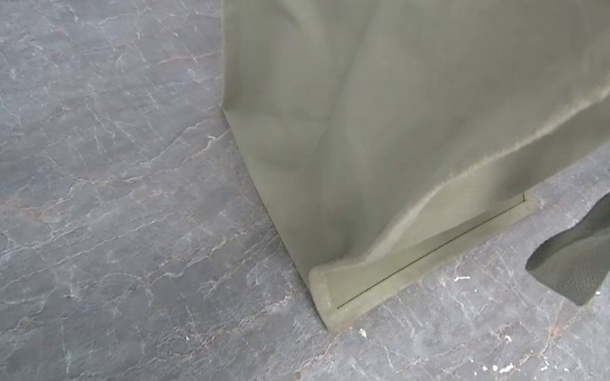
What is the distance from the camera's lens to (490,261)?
33.9 centimetres

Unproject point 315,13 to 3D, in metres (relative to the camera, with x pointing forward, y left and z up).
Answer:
(0.194, -0.007, 0.080)

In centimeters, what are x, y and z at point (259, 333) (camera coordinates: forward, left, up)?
(28.9, 3.0, -9.5)

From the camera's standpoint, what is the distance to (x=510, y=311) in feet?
1.047

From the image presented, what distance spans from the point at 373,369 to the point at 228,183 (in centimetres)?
18.0

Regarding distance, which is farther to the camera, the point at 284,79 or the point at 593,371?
the point at 593,371

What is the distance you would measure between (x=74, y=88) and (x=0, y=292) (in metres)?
0.165

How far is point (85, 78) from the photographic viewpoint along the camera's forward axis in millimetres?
375

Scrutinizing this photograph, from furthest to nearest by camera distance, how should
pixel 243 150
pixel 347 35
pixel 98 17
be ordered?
pixel 98 17
pixel 243 150
pixel 347 35

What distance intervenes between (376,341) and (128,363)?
16.7 centimetres

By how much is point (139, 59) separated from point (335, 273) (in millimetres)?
261

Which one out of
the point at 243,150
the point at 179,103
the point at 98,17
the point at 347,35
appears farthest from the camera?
the point at 98,17

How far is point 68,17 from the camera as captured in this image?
0.405 meters

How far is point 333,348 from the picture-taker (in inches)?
11.40

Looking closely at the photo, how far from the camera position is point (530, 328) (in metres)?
0.314

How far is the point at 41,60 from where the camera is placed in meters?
0.378

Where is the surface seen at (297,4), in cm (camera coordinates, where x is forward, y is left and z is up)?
(20.6, 0.2, 8.9)

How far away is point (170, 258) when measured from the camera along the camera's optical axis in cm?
30.8

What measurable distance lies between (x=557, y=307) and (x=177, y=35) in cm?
43.5

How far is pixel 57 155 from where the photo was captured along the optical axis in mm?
336

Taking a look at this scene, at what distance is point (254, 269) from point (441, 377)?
0.161 metres

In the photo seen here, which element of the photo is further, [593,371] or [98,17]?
[98,17]

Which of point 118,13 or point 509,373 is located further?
point 118,13
